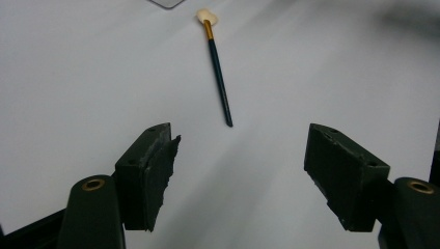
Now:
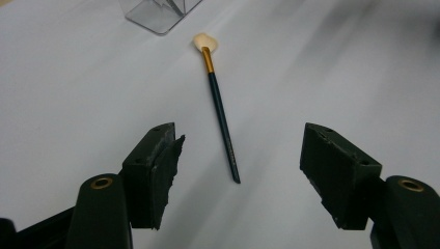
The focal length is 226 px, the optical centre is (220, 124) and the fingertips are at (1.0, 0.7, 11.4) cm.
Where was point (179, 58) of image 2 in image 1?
[181, 28]
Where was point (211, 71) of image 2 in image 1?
[211, 37]
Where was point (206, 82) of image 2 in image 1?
[206, 49]
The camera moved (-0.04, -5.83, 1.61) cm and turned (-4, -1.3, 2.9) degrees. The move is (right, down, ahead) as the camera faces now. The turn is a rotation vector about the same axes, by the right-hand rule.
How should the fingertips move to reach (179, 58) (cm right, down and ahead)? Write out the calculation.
Same point in image 1: (181, 28)
Lens distortion: small
With the camera's turn undone = (181, 28) rotated by (4, 1.3, -2.9) degrees = (180, 11)
Disparity in y = 11 − 58 = -47 px
Pixels from centre = 11 − 124 = -113 px
Depth = (focal length × move down − pixels from centre × move ahead) / disparity = (226 × (-5.83) − (-113) × 1.61) / (-47) = (-1317.58 − (-181.93)) / (-47) = -1135.65 / (-47) = 24.2 cm
Right of the camera = (x − centre x) × depth / focal length = (179 − 220) × 24.2 / 226 = -4.4 cm
Down from the camera = (y − centre y) × depth / focal length = (58 − 124) × 24.2 / 226 = -7.1 cm
Offset = (right, down, depth) − fingertips = (-4.4, -7.1, 24.2) − (1.0, 0.7, 11.4) = (-5.4, -7.8, 12.8) cm
Would closing now pinch that exact spot? no
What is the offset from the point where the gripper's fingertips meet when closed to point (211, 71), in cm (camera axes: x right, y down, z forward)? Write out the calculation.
Same point in image 1: (211, 37)
Lens distortion: small
With the camera's turn undone = (211, 37) rotated by (4, 1.3, -2.9) degrees = (211, 19)
Disparity in y = 19 − 71 = -52 px
Pixels from centre = 19 − 124 = -105 px
Depth = (focal length × move down − pixels from centre × move ahead) / disparity = (226 × (-5.83) − (-105) × 1.61) / (-52) = (-1317.58 − (-169.05)) / (-52) = -1148.53 / (-52) = 22.1 cm
Right of the camera = (x − centre x) × depth / focal length = (211 − 220) × 22.1 / 226 = -0.9 cm
Down from the camera = (y − centre y) × depth / focal length = (71 − 124) × 22.1 / 226 = -5.2 cm
Offset = (right, down, depth) − fingertips = (-0.9, -5.2, 22.1) − (1.0, 0.7, 11.4) = (-1.9, -5.9, 10.7) cm
Would closing now pinch that exact spot? no
